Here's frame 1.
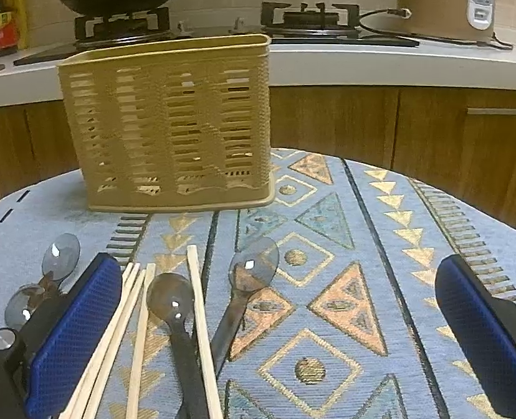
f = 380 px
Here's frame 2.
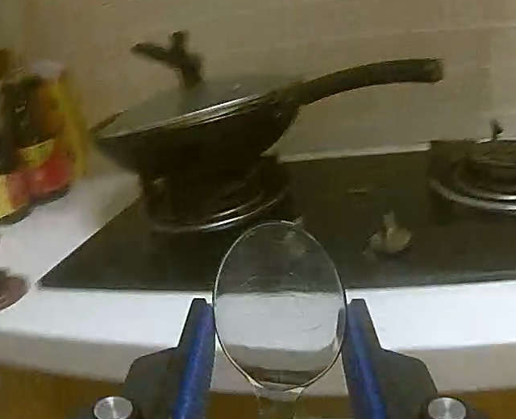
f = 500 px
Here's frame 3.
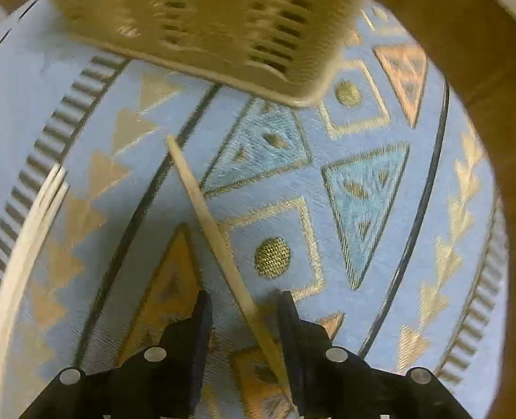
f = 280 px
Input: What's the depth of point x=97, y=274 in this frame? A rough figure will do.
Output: 110 millimeters
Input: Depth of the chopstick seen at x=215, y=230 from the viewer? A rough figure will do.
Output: 119 millimeters
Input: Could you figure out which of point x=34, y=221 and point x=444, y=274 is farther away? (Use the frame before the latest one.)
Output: Point x=34, y=221
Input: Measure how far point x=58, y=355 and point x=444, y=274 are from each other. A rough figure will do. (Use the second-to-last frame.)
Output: 387 millimeters
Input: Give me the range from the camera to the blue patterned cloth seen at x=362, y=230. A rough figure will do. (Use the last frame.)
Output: 125 millimeters
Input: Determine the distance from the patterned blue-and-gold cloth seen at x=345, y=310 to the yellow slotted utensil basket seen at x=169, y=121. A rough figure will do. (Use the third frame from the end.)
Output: 196 millimeters
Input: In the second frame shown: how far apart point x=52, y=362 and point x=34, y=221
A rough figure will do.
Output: 406 millimeters
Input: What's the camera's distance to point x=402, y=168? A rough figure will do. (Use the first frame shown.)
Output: 611 millimeters
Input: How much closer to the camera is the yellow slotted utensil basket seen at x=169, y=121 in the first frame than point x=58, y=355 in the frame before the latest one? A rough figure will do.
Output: 165 millimeters
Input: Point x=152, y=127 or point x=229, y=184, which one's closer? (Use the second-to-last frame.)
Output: Point x=152, y=127
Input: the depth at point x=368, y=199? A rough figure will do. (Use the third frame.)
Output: 128 millimeters
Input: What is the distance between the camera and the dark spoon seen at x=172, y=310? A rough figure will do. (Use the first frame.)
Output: 240 millimeters
